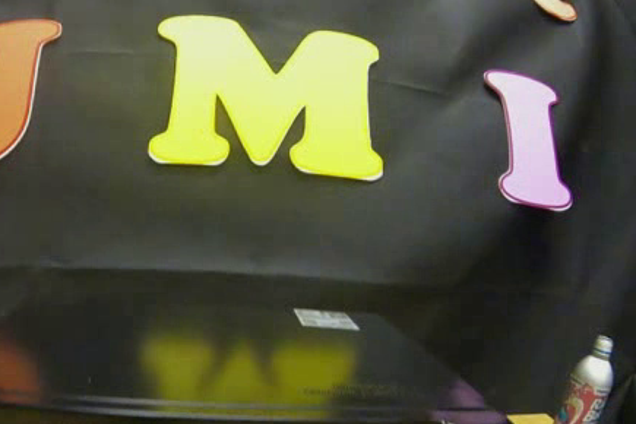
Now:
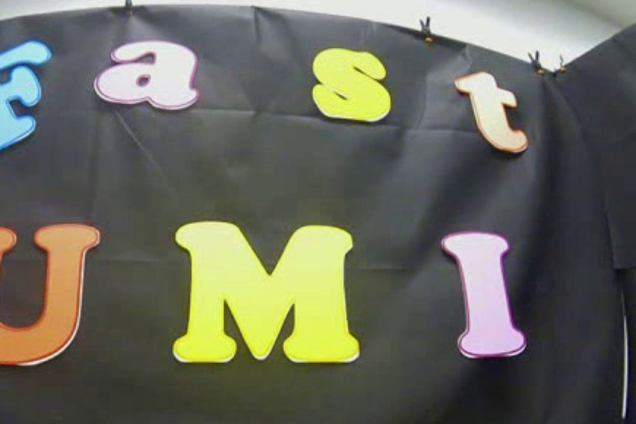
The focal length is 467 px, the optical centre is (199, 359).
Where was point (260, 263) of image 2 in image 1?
[265, 61]
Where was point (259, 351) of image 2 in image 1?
[259, 156]
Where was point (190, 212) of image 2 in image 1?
[179, 7]
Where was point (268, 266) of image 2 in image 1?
[274, 64]
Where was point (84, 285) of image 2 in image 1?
[38, 79]
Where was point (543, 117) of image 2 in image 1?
[591, 4]
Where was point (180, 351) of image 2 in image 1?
[158, 150]
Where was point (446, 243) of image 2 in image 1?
[489, 77]
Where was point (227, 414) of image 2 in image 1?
[214, 231]
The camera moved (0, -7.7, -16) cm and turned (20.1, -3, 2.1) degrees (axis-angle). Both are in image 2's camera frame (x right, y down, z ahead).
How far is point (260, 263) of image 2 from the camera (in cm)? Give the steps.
In image 1: (265, 61)
Lens distortion: too large to triangulate
Estimated depth ≈ 83.7 cm
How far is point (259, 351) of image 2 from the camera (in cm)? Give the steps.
In image 1: (259, 156)
Lens distortion: too large to triangulate
Estimated depth ≈ 82.1 cm
